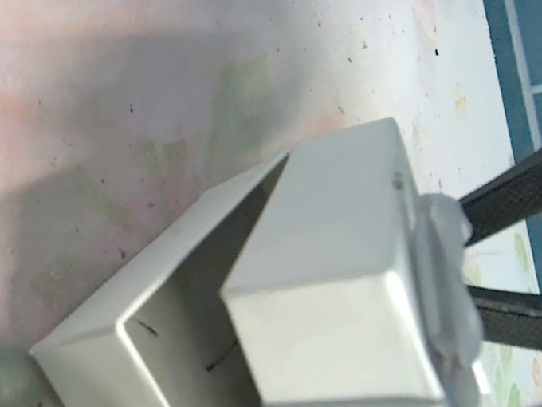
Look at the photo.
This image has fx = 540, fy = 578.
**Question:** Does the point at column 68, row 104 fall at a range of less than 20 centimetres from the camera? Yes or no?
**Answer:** yes

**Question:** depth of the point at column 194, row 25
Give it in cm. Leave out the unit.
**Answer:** 15.6

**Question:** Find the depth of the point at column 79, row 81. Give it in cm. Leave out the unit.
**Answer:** 11.6

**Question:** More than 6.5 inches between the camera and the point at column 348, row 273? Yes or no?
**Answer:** no

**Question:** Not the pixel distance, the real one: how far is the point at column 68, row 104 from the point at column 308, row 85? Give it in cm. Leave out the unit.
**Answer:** 11.8

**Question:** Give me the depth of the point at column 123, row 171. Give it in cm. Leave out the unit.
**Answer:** 12.6

